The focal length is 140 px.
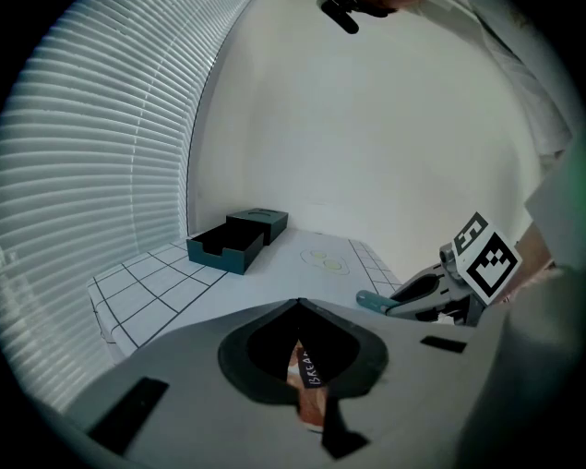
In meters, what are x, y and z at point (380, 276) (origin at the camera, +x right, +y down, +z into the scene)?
(0.220, 0.106, 0.308)

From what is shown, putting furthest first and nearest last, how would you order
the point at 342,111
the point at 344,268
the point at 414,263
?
the point at 414,263, the point at 342,111, the point at 344,268

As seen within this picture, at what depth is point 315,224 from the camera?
1.940 ft

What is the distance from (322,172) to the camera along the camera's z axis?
532mm

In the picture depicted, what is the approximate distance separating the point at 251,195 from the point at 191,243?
0.413 metres

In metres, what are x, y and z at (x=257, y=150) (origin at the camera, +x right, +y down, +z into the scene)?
(-0.154, -0.371, 0.547)

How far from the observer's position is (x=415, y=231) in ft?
1.711

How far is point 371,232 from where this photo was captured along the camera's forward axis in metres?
0.558

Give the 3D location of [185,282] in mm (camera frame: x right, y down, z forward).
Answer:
(-176, 80, 191)

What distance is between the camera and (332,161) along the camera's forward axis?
0.514m

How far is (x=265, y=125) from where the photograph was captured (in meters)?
0.513

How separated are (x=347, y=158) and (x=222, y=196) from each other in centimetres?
51.9

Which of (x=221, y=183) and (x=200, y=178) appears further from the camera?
(x=221, y=183)

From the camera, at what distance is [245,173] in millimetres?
581

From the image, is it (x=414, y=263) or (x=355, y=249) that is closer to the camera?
(x=355, y=249)

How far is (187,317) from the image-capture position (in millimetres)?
136

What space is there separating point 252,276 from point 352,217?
47.4 centimetres

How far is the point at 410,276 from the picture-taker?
22.39 inches

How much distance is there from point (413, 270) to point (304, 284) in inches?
26.44

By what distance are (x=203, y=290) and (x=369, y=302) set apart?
259mm

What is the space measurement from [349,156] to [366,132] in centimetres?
13.7

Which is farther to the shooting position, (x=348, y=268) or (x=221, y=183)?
(x=221, y=183)

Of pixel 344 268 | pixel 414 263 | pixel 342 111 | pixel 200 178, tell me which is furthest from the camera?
pixel 414 263
